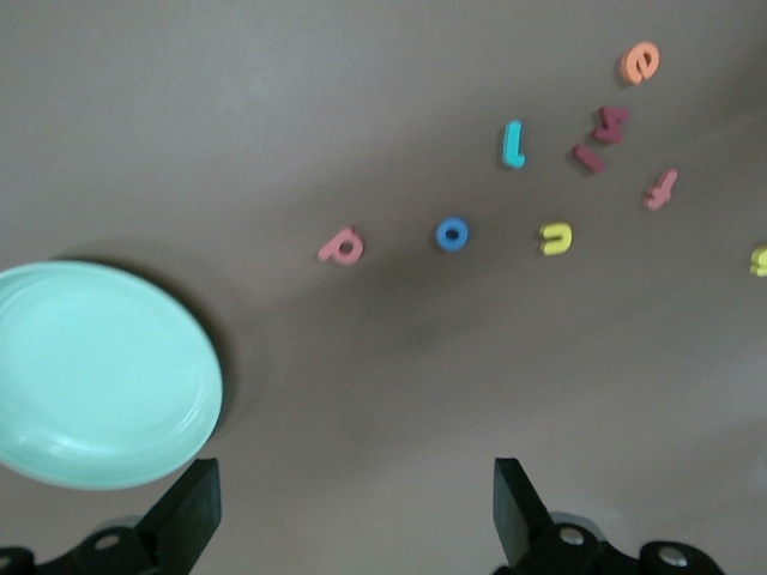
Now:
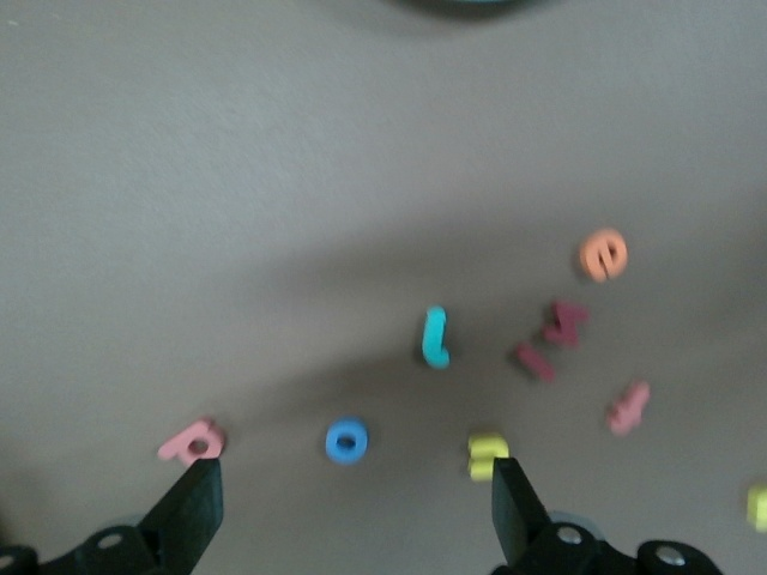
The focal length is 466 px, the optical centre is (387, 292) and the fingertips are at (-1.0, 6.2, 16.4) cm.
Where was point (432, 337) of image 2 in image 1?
[511, 145]
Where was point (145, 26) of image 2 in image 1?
out of view
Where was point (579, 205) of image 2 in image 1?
[621, 21]
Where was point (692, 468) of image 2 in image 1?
[709, 234]
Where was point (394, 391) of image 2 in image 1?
[485, 191]
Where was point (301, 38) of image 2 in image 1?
out of view
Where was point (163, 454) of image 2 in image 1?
[322, 256]
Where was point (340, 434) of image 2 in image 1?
[448, 228]
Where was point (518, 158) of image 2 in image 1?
out of view
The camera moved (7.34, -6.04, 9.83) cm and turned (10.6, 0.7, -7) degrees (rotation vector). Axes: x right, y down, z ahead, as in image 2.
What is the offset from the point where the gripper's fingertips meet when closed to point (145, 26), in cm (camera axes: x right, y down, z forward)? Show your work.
In image 1: out of view, so can't triangulate
Estimated depth: about 22.8 cm
Right of the camera: about -12.0 cm
Down from the camera: about -13.2 cm
Offset = (right, down, depth) - fingertips = (-12.0, -13.2, 22.8) - (-1.0, 6.2, 16.4) = (-11.0, -19.4, 6.4) cm
If I closed now, would that point be between the fingertips? no
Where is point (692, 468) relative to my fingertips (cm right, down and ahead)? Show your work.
In image 1: (709, 234)
Lens distortion: small
Without the rotation = (709, 234) rotated by (-10.6, -0.7, 7) degrees = (701, 360)
Disparity in y = 360 - 468 = -108 px
Pixels from centre = 360 - 292 = 68 px
Depth = (focal length * move down - pixels from centre * move ahead) / disparity = (466 * (-6.04) - 68 * 9.83) / (-108) = (-2814.64 - 668.44) / (-108) = -3483.08 / (-108) = 32.3 cm
Right of the camera: about 21.4 cm
Down from the camera: about 12.3 cm
Offset = (right, down, depth) - fingertips = (21.4, 12.3, 32.3) - (-1.0, 6.2, 16.4) = (22.4, 6.1, 15.9) cm
If I closed now, would that point be between the fingertips? no
